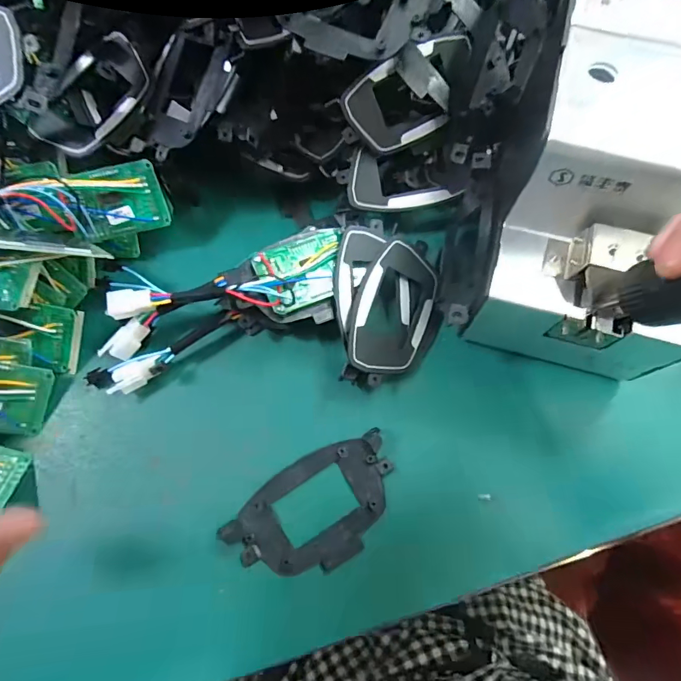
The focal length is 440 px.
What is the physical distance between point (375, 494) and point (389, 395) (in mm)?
69

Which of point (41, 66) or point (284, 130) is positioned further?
point (284, 130)

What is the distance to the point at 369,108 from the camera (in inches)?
12.68

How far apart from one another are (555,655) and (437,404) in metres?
0.290

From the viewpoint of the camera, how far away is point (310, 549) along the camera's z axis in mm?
289

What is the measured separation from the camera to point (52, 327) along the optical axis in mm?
323

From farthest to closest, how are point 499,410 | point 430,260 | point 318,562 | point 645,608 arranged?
1. point 645,608
2. point 430,260
3. point 499,410
4. point 318,562

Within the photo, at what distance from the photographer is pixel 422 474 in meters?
0.309

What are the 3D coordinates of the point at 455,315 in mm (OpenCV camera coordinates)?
(74, -16, 281)

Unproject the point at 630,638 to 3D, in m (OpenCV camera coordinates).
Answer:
(0.463, 0.475, 0.694)

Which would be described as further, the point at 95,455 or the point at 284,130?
the point at 284,130

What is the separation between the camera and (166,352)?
31.8 centimetres

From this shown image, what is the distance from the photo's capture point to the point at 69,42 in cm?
28.9

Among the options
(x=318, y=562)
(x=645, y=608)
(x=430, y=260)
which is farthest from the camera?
(x=645, y=608)

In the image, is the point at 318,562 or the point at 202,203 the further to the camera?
the point at 202,203

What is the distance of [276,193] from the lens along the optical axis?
37.1 centimetres

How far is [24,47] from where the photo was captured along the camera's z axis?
11.20 inches

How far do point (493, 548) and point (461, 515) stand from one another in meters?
0.028

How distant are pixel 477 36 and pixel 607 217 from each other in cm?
16.1

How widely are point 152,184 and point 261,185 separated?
3.50 inches

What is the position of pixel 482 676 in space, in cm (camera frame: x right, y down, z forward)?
(11.2, 26.5, 34.3)

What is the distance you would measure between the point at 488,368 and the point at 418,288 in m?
0.079

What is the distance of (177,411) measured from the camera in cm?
32.1
